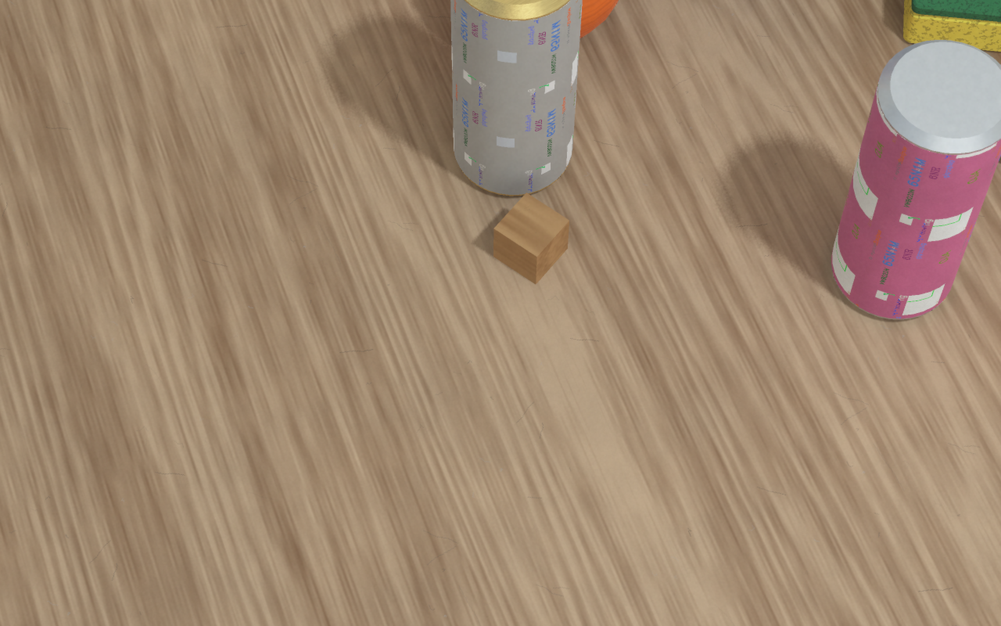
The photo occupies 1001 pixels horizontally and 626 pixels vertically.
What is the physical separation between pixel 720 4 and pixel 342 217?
0.685 ft

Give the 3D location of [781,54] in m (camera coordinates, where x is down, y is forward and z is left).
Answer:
(-0.119, 0.986, -0.129)

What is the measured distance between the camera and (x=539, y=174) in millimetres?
932

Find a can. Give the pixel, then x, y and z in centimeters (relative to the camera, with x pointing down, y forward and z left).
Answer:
(919,178), at (-5.1, 82.1, -16.0)

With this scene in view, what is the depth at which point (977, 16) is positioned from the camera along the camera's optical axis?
3.167 feet

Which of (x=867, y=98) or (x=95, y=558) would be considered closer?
(x=95, y=558)

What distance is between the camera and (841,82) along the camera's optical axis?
0.979m

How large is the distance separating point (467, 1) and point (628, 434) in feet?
0.627

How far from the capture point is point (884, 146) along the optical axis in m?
0.822

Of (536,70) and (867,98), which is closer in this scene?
(536,70)

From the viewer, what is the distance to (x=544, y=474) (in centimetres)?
87.9

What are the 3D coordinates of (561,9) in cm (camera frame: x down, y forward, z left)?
(-11.8, 83.8, -2.4)

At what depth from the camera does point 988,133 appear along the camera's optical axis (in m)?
0.804

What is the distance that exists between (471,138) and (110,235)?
0.164m

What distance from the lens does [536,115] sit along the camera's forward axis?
892mm

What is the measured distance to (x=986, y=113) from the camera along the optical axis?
31.78 inches

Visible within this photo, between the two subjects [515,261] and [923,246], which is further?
[515,261]
